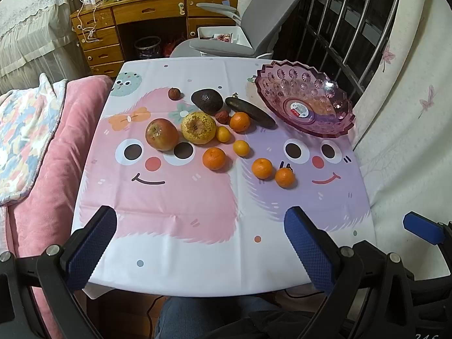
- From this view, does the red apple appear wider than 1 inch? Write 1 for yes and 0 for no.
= 1
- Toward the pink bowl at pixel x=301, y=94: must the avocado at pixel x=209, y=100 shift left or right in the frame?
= right
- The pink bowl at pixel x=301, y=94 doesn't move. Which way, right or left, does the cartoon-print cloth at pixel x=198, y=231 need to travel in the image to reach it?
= right
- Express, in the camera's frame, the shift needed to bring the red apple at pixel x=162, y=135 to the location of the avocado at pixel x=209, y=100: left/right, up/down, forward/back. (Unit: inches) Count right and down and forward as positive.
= [4, -3, 2]
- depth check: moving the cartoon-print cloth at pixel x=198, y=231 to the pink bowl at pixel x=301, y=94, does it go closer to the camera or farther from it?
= farther
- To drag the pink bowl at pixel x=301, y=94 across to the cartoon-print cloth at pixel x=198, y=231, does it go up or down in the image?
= down
